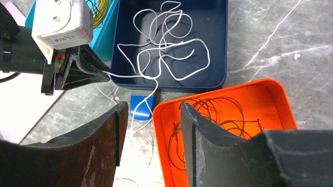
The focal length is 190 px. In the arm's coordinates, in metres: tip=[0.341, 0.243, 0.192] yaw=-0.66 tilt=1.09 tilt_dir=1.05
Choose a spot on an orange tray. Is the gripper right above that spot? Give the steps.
Orange tray: pixel (276, 97)
Going straight down, the gripper lands at: (184, 115)
Error right in the picture ≈ 0.141 m
Error up in the picture ≈ 0.024 m
Picture right, in the arm's axes = (cos(yaw), sin(yaw)) = (cos(-0.66), sin(-0.66)) = (0.790, -0.613)
Picture up, in the arm's axes = (-sin(yaw), cos(yaw)) = (0.613, 0.790)
Move = error right · picture right + error up · picture up = 0.141 · (0.790, -0.613) + 0.024 · (0.613, 0.790) = (0.126, -0.067) m
Target = tip + move = (0.341, 0.243) + (0.126, -0.067) = (0.467, 0.176) m
Length of the move = √(0.126² + (-0.067)²) = 0.143 m
Lined up (within 0.02 m)? 0.143 ≥ 0.02, so no
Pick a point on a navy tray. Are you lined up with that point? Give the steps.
Navy tray: pixel (218, 24)
Going straight down, the gripper lands at: (184, 115)
Error right in the picture ≈ 0.066 m
Error up in the picture ≈ 0.160 m
Picture right, in the arm's axes = (cos(yaw), sin(yaw)) = (cos(-0.66), sin(-0.66)) = (0.790, -0.613)
Picture up, in the arm's axes = (-sin(yaw), cos(yaw)) = (0.613, 0.790)
Move = error right · picture right + error up · picture up = 0.066 · (0.790, -0.613) + 0.160 · (0.613, 0.790) = (0.150, 0.086) m
Target = tip + move = (0.341, 0.243) + (0.150, 0.086) = (0.491, 0.329) m
Length of the move = √(0.150² + 0.086²) = 0.173 m
Lined up (within 0.02 m)? 0.173 ≥ 0.02, so no
